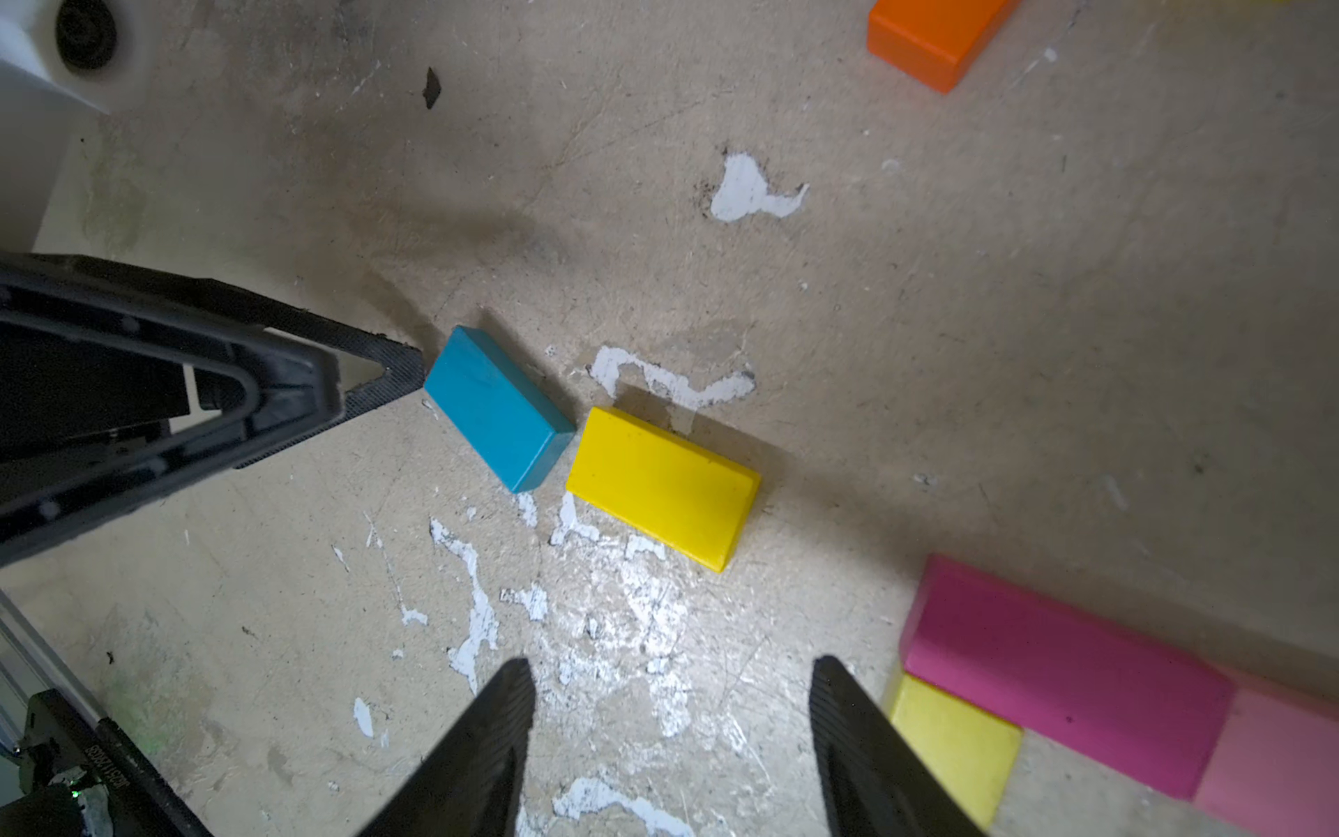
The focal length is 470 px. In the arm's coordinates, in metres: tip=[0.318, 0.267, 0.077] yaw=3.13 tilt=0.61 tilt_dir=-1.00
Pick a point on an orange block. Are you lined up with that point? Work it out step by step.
Orange block: pixel (927, 36)
Where the gripper would land if lowered vertically: (741, 587)
Offset right in the picture ≈ 0.055 m
Offset up in the picture ≈ 0.146 m
Picture right, in the arm's axes = (cos(yaw), sin(yaw)) = (cos(3.13), sin(3.13)) = (-1.000, 0.012)
Picture up, in the arm's axes = (-sin(yaw), cos(yaw)) = (-0.012, -1.000)
Move = offset right × picture right + offset up × picture up = 0.055 × (-1.000, 0.012) + 0.146 × (-0.012, -1.000) = (-0.057, -0.145) m
Target = tip + move = (0.318, 0.267) + (-0.057, -0.145) = (0.261, 0.122) m
Distance to move = √((-0.057)² + (-0.145)²) = 0.156 m
Lined up (within 0.02 m)? 0.156 ≥ 0.02, so no
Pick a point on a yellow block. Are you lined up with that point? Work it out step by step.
Yellow block: pixel (644, 475)
Where the gripper would land if lowered vertically: (741, 587)
Offset right in the picture ≈ -0.028 m
Offset up in the picture ≈ 0.035 m
Picture right, in the arm's axes = (cos(yaw), sin(yaw)) = (cos(3.13), sin(3.13)) = (-1.000, 0.012)
Picture up, in the arm's axes = (-sin(yaw), cos(yaw)) = (-0.012, -1.000)
Move = offset right × picture right + offset up × picture up = -0.028 × (-1.000, 0.012) + 0.035 × (-0.012, -1.000) = (0.028, -0.035) m
Target = tip + move = (0.318, 0.267) + (0.028, -0.035) = (0.346, 0.232) m
Distance to move = √(0.028² + (-0.035)²) = 0.045 m
Lined up (within 0.02 m)? 0.045 ≥ 0.02, so no
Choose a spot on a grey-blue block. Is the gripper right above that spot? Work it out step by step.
Grey-blue block: pixel (499, 411)
Where the gripper would land if lowered vertically: (741, 587)
Offset right in the picture ≈ -0.087 m
Offset up in the picture ≈ 0.055 m
Picture right, in the arm's axes = (cos(yaw), sin(yaw)) = (cos(3.13), sin(3.13)) = (-1.000, 0.012)
Picture up, in the arm's axes = (-sin(yaw), cos(yaw)) = (-0.012, -1.000)
Move = offset right × picture right + offset up × picture up = -0.087 × (-1.000, 0.012) + 0.055 × (-0.012, -1.000) = (0.086, -0.056) m
Target = tip + move = (0.318, 0.267) + (0.086, -0.056) = (0.404, 0.211) m
Distance to move = √(0.086² + (-0.056)²) = 0.103 m
Lined up (within 0.02 m)? 0.103 ≥ 0.02, so no
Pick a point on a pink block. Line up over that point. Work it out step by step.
Pink block: pixel (1043, 664)
Where the gripper would land if lowered vertically: (741, 587)
Offset right in the picture ≈ 0.078 m
Offset up in the picture ≈ -0.005 m
Picture right, in the arm's axes = (cos(yaw), sin(yaw)) = (cos(3.13), sin(3.13)) = (-1.000, 0.012)
Picture up, in the arm's axes = (-sin(yaw), cos(yaw)) = (-0.012, -1.000)
Move = offset right × picture right + offset up × picture up = 0.078 × (-1.000, 0.012) + (-0.005) × (-0.012, -1.000) = (-0.078, 0.006) m
Target = tip + move = (0.318, 0.267) + (-0.078, 0.006) = (0.240, 0.273) m
Distance to move = √((-0.078)² + 0.006²) = 0.078 m
Lined up already (within 0.02 m)? 0.078 ≥ 0.02, so no
